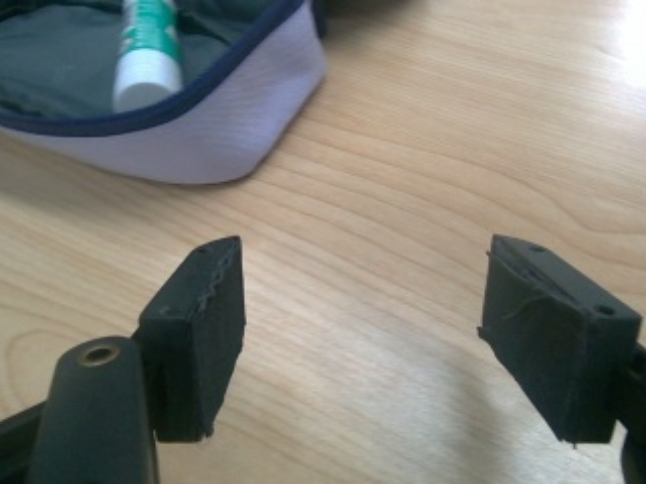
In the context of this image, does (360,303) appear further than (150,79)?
No

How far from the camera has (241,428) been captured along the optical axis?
0.385 ft

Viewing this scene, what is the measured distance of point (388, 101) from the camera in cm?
19.3

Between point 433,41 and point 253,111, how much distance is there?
11.1 cm

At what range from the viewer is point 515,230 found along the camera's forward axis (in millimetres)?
145

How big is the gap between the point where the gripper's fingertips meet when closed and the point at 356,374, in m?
0.03

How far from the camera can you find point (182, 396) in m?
0.07

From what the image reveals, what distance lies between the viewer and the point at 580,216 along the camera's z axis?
5.74 inches

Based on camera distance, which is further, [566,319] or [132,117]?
[132,117]

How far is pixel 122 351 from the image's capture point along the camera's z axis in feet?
0.22

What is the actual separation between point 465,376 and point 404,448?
0.03 m

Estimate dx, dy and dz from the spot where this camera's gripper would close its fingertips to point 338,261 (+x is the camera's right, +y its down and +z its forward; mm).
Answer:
(-5, 0, 34)

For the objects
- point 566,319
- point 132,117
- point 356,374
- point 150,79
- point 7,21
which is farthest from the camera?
point 7,21

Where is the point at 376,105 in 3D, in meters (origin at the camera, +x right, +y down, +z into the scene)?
(0.024, -0.060, 0.192)

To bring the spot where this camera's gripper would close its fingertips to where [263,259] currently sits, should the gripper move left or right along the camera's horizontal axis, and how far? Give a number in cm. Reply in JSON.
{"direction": "left", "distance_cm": 3.0}

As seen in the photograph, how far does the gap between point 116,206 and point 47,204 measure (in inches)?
1.21

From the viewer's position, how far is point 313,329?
132 millimetres

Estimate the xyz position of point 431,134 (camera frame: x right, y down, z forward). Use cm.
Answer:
(4.4, -4.4, 17.8)

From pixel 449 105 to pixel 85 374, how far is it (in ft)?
0.56

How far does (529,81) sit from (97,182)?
0.19m

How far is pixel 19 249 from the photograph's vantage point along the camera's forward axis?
0.540 feet

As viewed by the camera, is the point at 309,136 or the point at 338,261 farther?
the point at 309,136

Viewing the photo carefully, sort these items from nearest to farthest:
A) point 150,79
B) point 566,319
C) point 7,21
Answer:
point 566,319, point 150,79, point 7,21

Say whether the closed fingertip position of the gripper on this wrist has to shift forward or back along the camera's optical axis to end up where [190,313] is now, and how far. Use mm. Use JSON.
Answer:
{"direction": "back", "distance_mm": 44}

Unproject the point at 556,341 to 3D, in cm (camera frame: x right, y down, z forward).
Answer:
(3.9, 1.7, 7.2)

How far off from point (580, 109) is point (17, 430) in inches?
8.01

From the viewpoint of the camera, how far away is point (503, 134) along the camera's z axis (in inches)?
6.82
